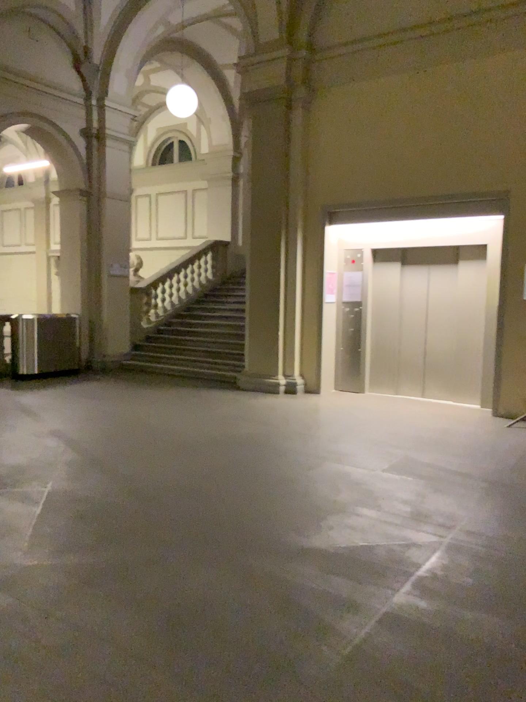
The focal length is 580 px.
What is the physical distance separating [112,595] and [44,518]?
1.10m

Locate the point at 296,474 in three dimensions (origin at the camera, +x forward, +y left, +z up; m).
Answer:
(4.52, -0.26, -1.01)

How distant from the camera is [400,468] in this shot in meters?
4.70

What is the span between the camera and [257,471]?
15.0 ft

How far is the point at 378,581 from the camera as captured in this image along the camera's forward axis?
2857 mm

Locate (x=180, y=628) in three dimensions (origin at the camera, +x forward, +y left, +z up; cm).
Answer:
(241, 33, -117)

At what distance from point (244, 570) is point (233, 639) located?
583mm

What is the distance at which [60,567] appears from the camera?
2924mm

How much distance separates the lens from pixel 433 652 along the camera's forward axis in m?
2.30

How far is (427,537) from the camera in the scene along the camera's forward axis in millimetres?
3389

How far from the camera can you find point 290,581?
9.28ft

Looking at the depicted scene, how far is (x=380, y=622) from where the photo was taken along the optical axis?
8.20 ft

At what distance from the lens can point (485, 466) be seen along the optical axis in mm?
4746

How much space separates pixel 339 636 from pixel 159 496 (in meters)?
1.87

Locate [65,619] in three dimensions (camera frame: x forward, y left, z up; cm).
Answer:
(246, 83, -116)
